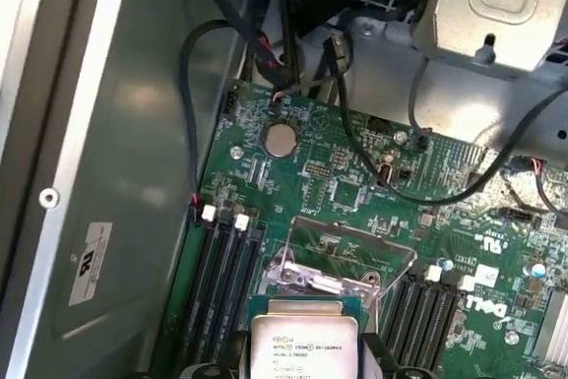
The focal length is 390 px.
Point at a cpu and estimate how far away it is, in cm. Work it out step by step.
Location: (304, 363)
Endpoints: (250, 359), (359, 361)
Size in the image = sqrt((359 - 250)^2 + (361 - 359)^2) = 109 px
Actual size: about 3.8 cm
Depth = focal length * actual size / size in the image = 390 * 3.8 / 109 = 13.6 cm
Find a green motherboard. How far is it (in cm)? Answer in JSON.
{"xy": [370, 183], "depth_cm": 24.0}
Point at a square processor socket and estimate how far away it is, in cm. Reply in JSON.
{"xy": [339, 255], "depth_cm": 24.3}
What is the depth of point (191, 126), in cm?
19.7
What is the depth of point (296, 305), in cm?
14.6
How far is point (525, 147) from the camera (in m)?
0.247
